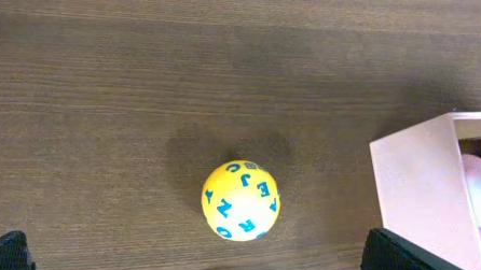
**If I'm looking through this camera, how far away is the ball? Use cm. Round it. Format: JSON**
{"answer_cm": 27}

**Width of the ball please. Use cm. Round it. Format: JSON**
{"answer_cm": 6}

